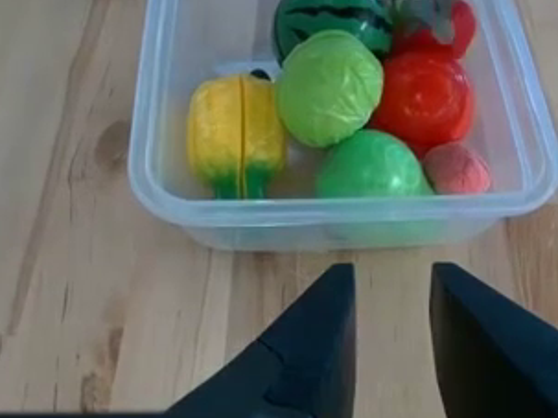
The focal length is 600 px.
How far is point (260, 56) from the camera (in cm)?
34.8
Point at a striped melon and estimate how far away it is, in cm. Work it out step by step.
Position in the image: (330, 0)
Opposite edges: (276, 17), (388, 13)
Size in the image = √((388 − 276)² + (17 − 13)²) = 112 px
Physical size ≈ 5.7 cm
Depth = focal length × physical size ÷ size in the image = 600 × 5.7 ÷ 112 = 30.5 cm
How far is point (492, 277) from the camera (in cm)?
29.1
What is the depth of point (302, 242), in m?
0.28
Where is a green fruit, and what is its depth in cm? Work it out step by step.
Position in the image: (330, 76)
Opposite edges: (287, 128), (365, 50)
Size in the image = √((365 − 287)² + (128 − 50)²) = 110 px
Physical size ≈ 4.8 cm
Depth = focal length × physical size ÷ size in the image = 600 × 4.8 ÷ 110 = 26.2 cm
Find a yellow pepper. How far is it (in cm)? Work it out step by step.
Position in the image: (236, 129)
Opposite edges: (188, 136), (284, 136)
Size in the image = 284 − 188 = 96 px
Physical size ≈ 4.3 cm
Depth = focal length × physical size ÷ size in the image = 600 × 4.3 ÷ 96 = 26.9 cm
